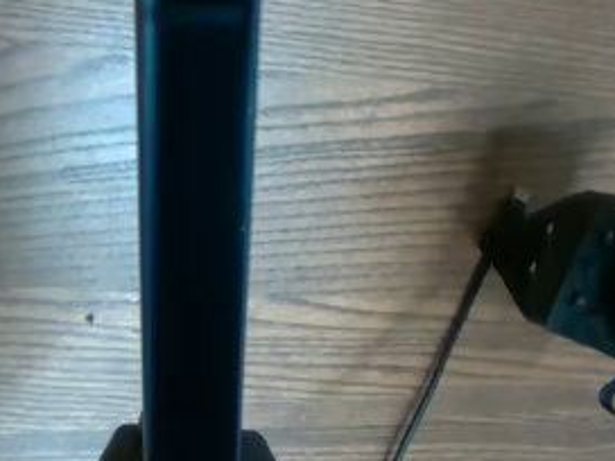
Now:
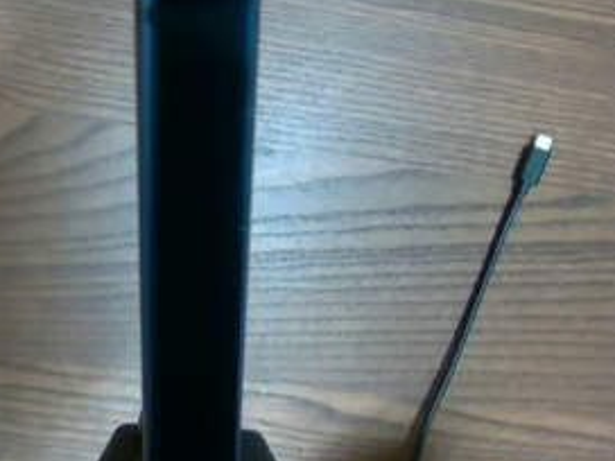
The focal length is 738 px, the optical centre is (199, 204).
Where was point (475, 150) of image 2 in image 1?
[330, 48]
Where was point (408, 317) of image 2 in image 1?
[272, 217]
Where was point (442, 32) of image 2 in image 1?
out of view
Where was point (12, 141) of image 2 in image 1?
out of view
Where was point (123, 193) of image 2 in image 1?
out of view
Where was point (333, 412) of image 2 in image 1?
hidden
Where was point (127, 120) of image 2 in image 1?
out of view
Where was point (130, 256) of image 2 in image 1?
out of view
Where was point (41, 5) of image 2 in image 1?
out of view
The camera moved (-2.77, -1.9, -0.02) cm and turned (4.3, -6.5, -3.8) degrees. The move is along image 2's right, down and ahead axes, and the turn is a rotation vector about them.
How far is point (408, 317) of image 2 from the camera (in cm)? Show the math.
In image 1: (272, 217)
Lens distortion: small
Without the rotation = (272, 217) rotated by (-4.3, 6.5, 3.8) degrees = (355, 281)
Parallax in x = 355 − 408 = -53 px
Pixels from centre = 355 − 199 = 156 px
Depth = (focal length × move right − pixels from centre × move ahead) / parallax = (738 × (-2.77) − 156 × (-0.02)) / (-53) = (-2044.26 − (-3.12)) / (-53) = -2041.14 / (-53) = 38.5 cm
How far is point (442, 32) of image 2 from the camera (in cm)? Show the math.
In image 1: out of view, so can't triangulate
Estimated depth ≈ 38.7 cm
